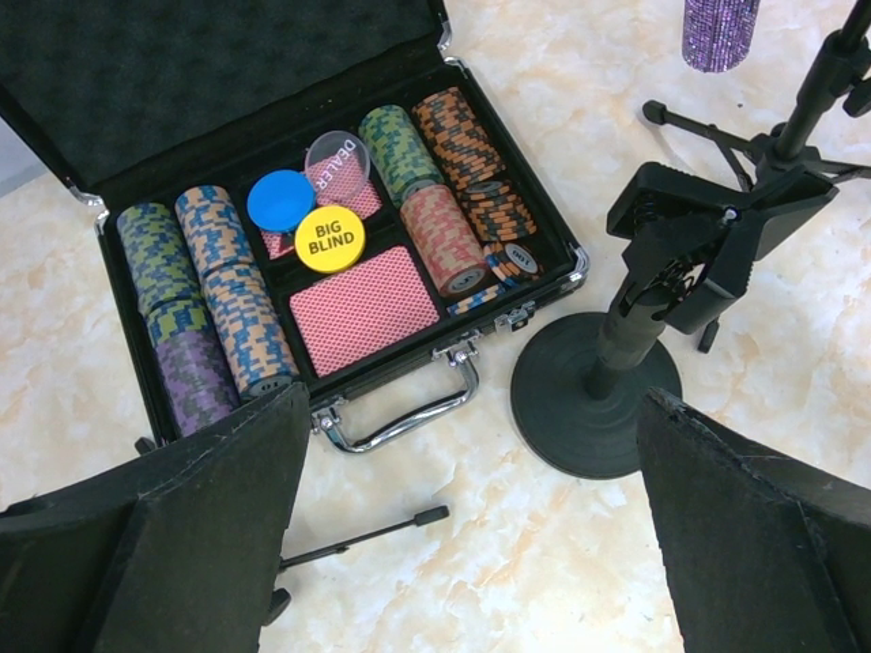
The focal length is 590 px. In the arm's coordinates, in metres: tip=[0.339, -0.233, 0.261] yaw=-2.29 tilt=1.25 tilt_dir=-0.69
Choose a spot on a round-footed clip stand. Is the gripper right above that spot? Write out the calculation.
Round-footed clip stand: at (579, 429)
Where the gripper would land: (503, 499)
Error right in the picture: about 0.049 m
Error up in the picture: about 0.041 m
Picture right, in the arm's axes = (cos(yaw), sin(yaw)) = (cos(-2.29), sin(-2.29)) = (-0.659, -0.752)
Picture up, in the arm's axes = (-sin(yaw), cos(yaw)) = (0.752, -0.659)
Move = error right * picture right + error up * picture up = 0.049 * (-0.659, -0.752) + 0.041 * (0.752, -0.659) = (-0.001, -0.064) m
Target = tip + move = (0.339, -0.233) + (-0.001, -0.064) = (0.338, -0.297) m
Distance to move = sqrt((-0.001)^2 + (-0.064)^2) = 0.064 m
Lined up (within 0.02 m)? 0.064 >= 0.02, so no
